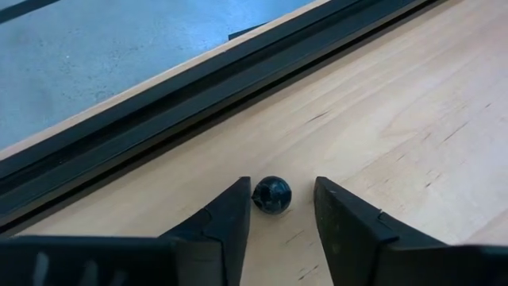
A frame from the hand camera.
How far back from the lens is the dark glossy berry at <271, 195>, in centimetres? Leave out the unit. 9.7
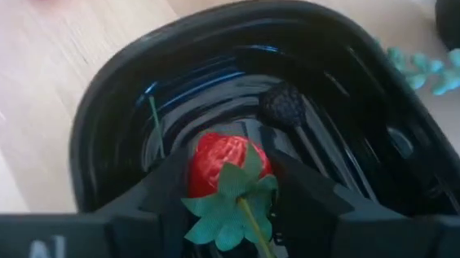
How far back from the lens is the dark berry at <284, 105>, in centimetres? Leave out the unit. 15.3
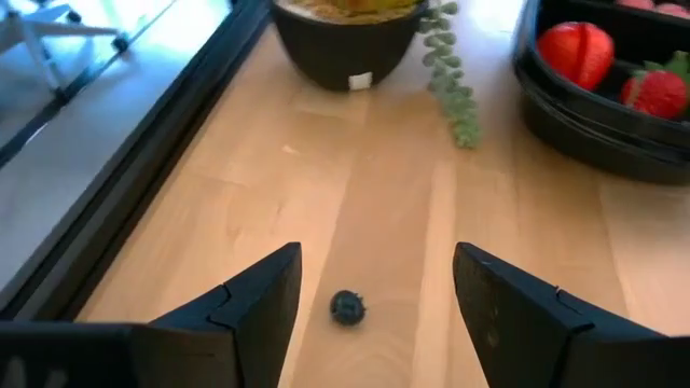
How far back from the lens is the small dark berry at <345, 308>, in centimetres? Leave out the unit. 15.0
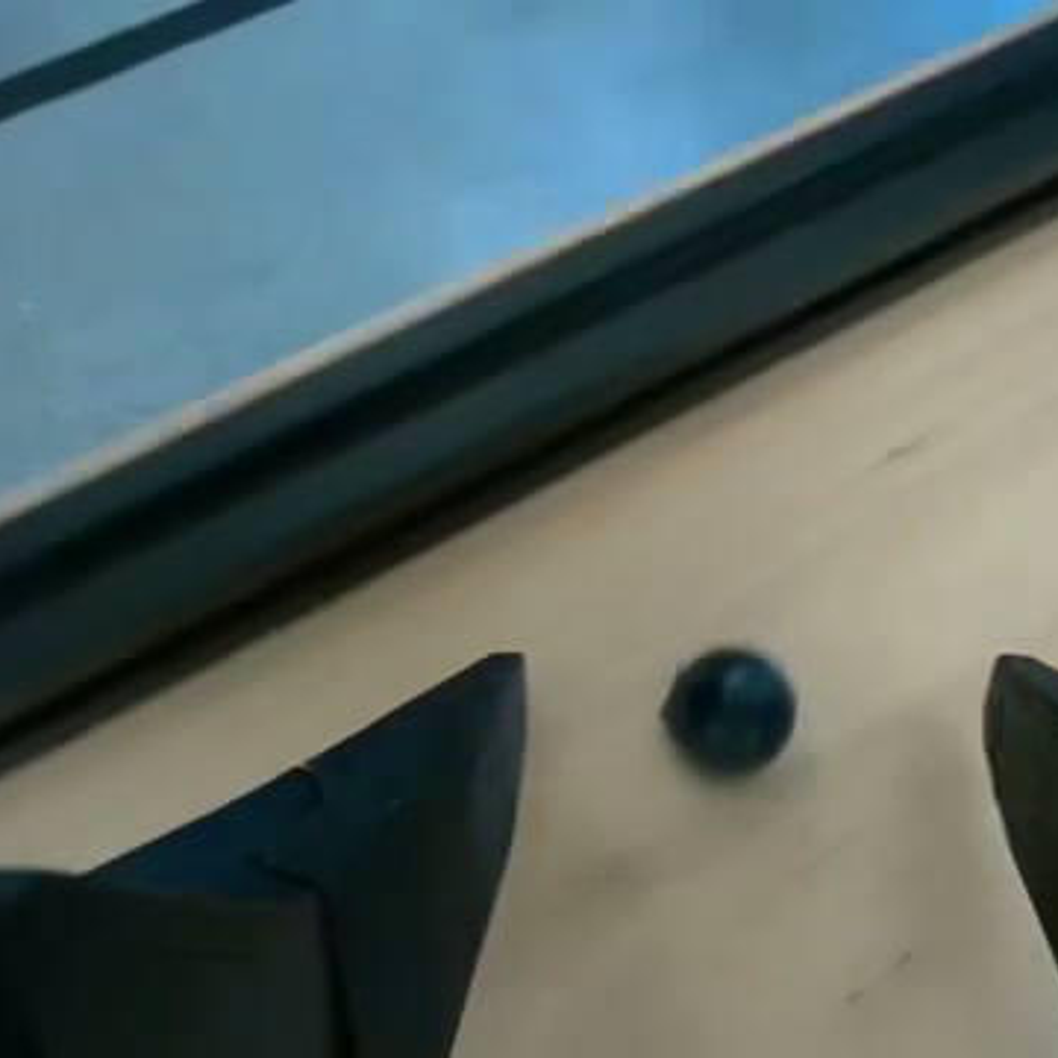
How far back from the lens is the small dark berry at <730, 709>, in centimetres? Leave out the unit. 10.9
